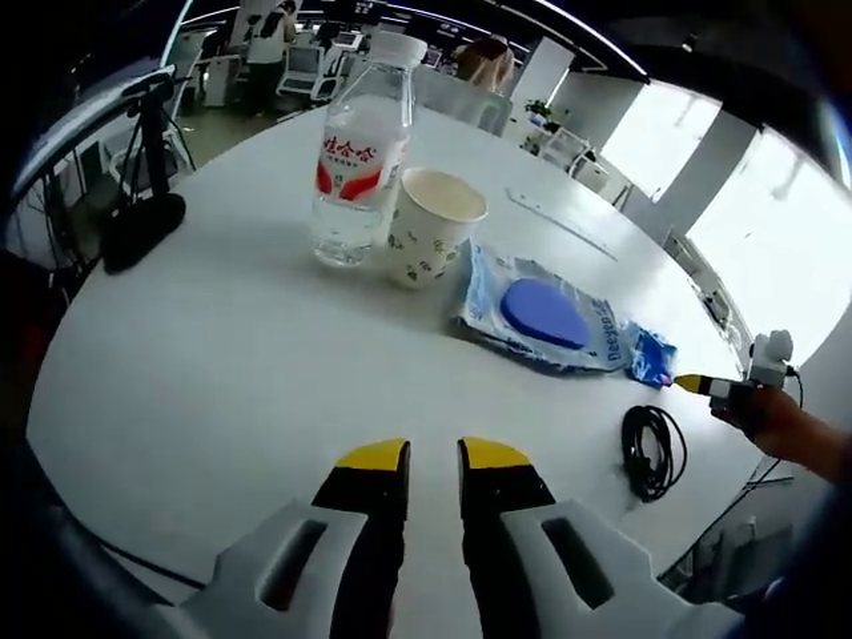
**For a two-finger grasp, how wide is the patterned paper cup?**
~0.055 meters

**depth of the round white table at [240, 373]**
~0.136 meters

